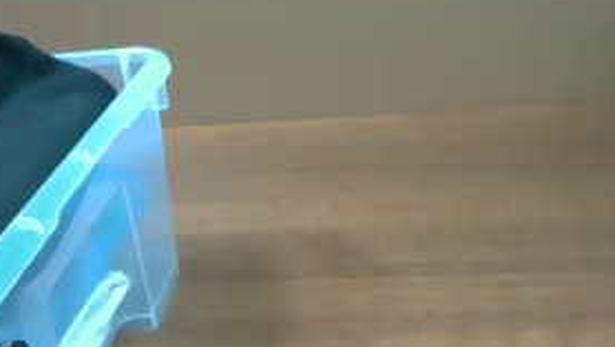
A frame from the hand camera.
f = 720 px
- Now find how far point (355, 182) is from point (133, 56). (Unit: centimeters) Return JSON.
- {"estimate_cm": 19.2}
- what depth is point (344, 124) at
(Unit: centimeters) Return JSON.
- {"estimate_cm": 62.4}
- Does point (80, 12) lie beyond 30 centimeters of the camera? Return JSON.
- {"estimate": true}
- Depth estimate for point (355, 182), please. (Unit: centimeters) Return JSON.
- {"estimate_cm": 53.6}
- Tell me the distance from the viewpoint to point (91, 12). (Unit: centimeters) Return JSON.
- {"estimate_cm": 62.4}
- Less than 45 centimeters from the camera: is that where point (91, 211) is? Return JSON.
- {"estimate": true}
